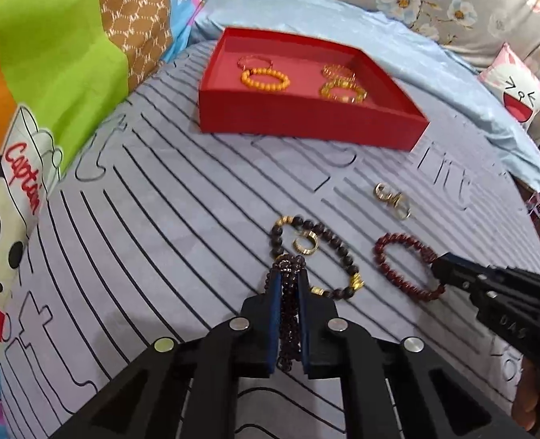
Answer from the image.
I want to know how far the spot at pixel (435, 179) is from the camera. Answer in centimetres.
I'd say 24 centimetres.
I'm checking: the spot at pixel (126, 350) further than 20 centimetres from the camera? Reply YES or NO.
NO.
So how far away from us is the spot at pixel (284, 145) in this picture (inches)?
9 inches, roughly.
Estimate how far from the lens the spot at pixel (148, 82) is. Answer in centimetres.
I'd say 27 centimetres.
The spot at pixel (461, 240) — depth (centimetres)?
Estimated at 20 centimetres.
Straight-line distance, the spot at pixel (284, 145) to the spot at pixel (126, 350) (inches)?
The distance is about 8 inches.
